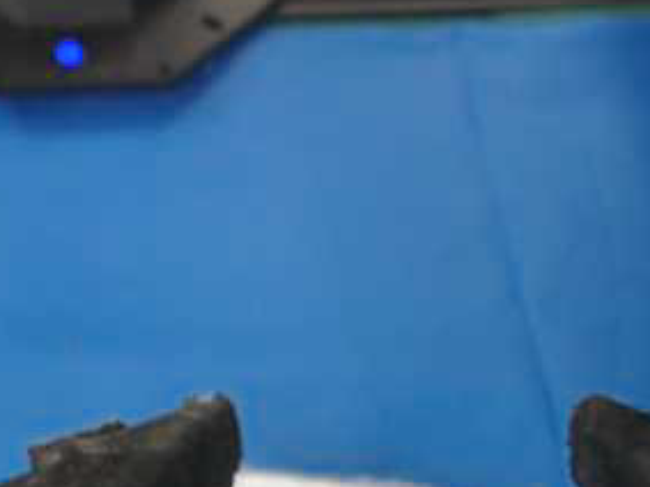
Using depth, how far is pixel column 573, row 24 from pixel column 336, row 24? 116 mm.
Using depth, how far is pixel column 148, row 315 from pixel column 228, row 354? 37 mm.
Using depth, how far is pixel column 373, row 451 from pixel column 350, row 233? 106 mm.
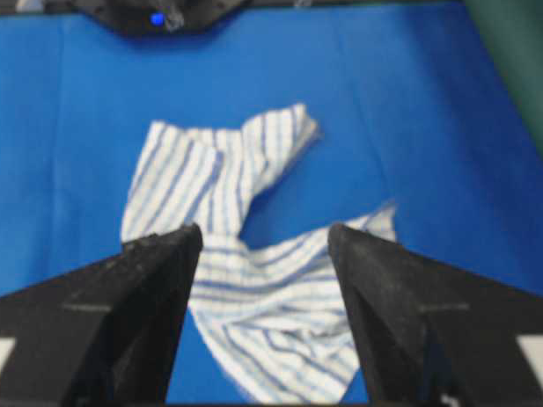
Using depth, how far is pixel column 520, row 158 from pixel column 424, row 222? 117 mm.
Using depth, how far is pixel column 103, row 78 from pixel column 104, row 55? 32 mm.
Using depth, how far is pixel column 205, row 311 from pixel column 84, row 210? 144 mm.
